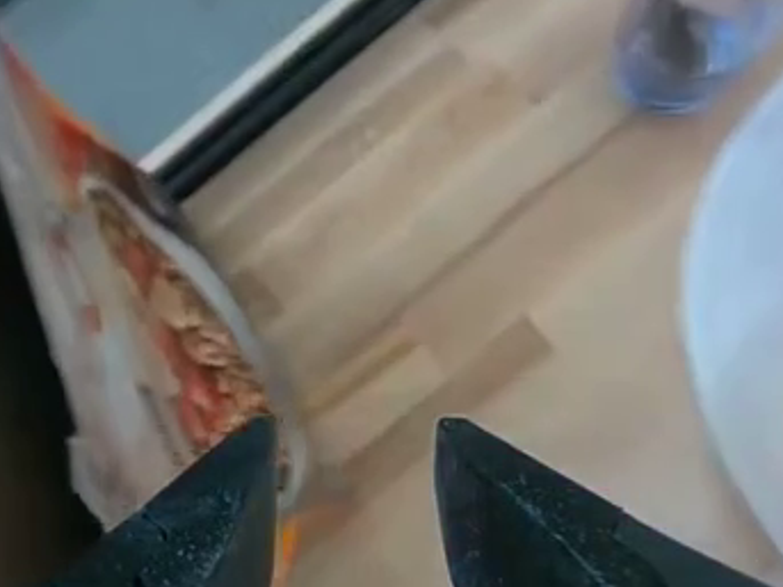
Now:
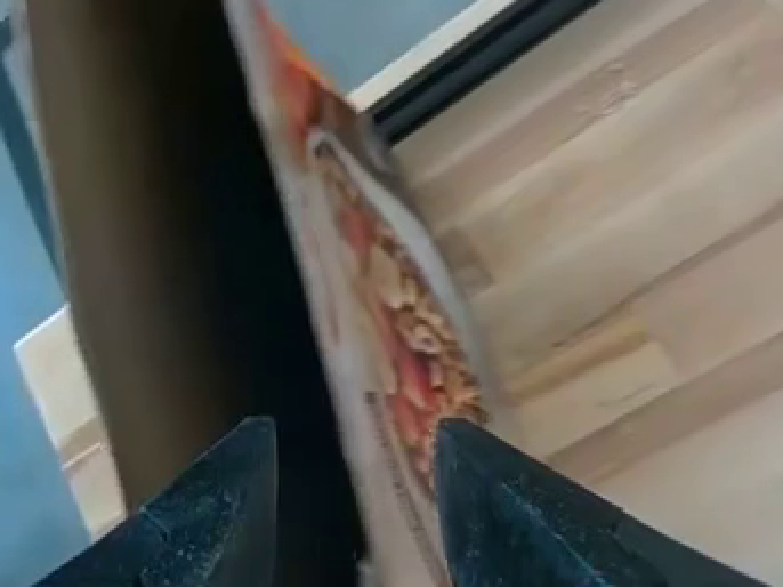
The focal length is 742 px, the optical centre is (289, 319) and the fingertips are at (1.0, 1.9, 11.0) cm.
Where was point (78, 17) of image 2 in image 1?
out of view
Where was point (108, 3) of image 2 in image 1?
out of view
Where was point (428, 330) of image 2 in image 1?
[213, 346]
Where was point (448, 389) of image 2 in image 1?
[235, 395]
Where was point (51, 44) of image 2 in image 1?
out of view
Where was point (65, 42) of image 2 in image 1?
out of view
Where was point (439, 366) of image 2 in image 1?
[225, 376]
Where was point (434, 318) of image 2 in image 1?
[219, 337]
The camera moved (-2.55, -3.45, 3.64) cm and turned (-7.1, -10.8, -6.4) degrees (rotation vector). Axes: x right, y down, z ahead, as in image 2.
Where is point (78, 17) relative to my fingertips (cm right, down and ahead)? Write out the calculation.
Same point in image 1: out of view, so can't triangulate
Depth by eye ≈ 14.9 cm
Right of the camera = (x − centre x) × depth ÷ focal length = (78 − 289) × 14.9 ÷ 742 = -4.2 cm
Down from the camera = (y − centre y) × depth ÷ focal length = (17 − 319) × 14.9 ÷ 742 = -6.1 cm
From the fingertips = (right, down, depth) − fingertips = (-4.2, -6.1, 14.9) − (1.0, 1.9, 11.0) = (-5.2, -8.0, 3.9) cm
Is that point where the fingertips would close? no
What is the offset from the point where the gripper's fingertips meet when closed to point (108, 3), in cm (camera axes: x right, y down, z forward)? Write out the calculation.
Same point in image 1: out of view, so can't triangulate
Depth by eye ≈ 15.4 cm
Right of the camera = (x − centre x) × depth ÷ focal length = (108 − 289) × 15.4 ÷ 742 = -3.8 cm
Down from the camera = (y − centre y) × depth ÷ focal length = (3 − 319) × 15.4 ÷ 742 = -6.6 cm
From the fingertips = (right, down, depth) − fingertips = (-3.8, -6.6, 15.4) − (1.0, 1.9, 11.0) = (-4.8, -8.5, 4.4) cm
Is that point where the fingertips would close? no
